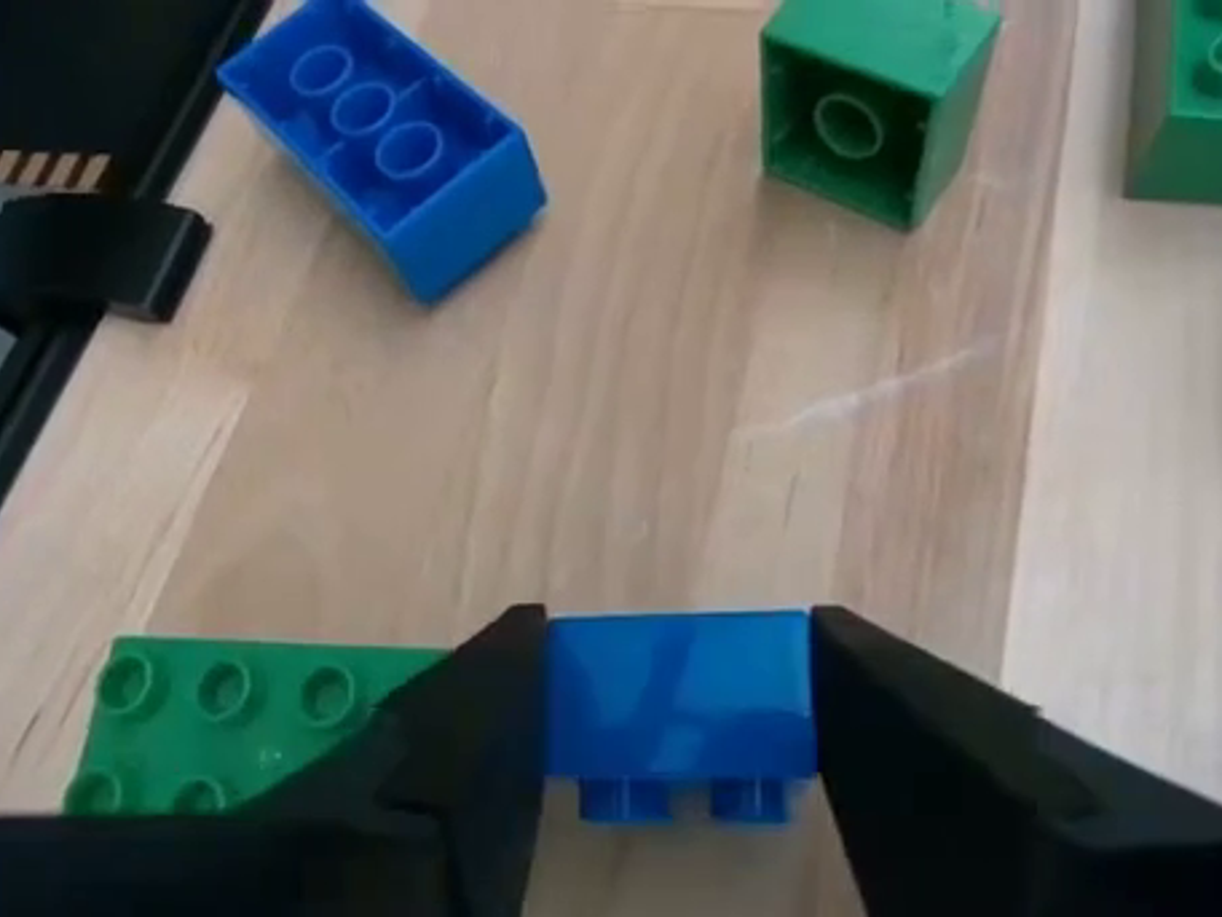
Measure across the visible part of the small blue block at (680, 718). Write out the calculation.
Real span ≈ 1.9 cm
Edges: (680, 615), (680, 789)
Span in the image = 789 - 615 = 174 px
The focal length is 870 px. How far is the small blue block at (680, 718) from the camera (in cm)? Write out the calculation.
Depth = focal length × real span / span in the image = 870 × 1.9 / 174 = 9.5 cm
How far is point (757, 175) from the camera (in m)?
0.163
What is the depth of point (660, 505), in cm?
14.1
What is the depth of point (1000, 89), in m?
0.161
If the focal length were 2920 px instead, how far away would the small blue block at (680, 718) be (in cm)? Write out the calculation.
Depth = focal length × real span / span in the image = 2920 × 1.9 / 174 = 31.9 cm
